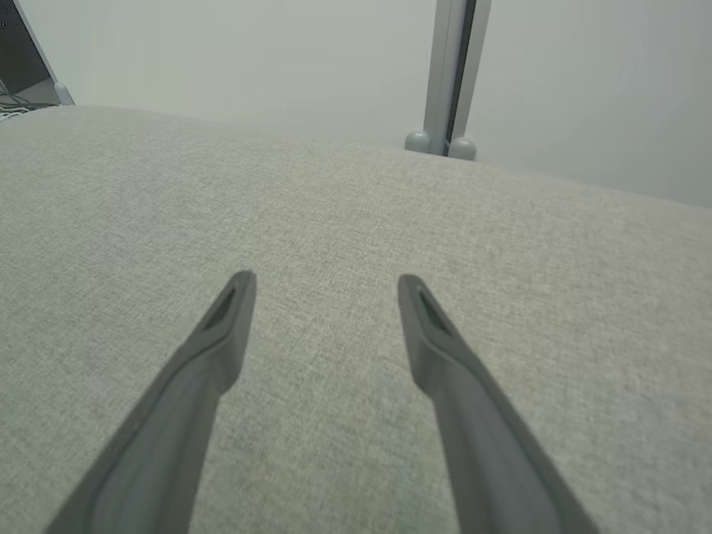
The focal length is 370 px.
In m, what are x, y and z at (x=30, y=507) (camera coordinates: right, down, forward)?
(-0.105, 0.078, 0.106)

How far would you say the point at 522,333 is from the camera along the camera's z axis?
0.499ft

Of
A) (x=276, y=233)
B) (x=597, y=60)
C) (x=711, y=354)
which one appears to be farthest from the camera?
(x=597, y=60)

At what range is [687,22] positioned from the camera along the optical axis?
0.372 metres

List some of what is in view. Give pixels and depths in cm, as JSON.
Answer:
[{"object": "grey post", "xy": [449, 73], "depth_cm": 50.7}]

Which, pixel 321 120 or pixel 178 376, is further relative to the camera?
pixel 321 120

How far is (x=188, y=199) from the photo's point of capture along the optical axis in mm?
230

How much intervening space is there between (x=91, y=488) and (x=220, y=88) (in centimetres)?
77.6

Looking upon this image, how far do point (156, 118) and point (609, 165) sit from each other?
0.564 m

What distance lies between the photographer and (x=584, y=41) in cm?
42.1

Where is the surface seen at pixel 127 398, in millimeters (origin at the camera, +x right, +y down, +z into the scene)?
(-87, 50, 131)

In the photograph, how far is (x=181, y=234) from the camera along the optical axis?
201mm

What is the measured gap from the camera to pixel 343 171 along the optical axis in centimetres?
26.1

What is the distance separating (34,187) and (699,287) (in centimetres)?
41.6

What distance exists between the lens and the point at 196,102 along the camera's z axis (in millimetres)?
738

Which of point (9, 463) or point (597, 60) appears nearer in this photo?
point (9, 463)

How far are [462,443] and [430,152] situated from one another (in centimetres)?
57.8

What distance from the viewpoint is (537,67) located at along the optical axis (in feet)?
1.503
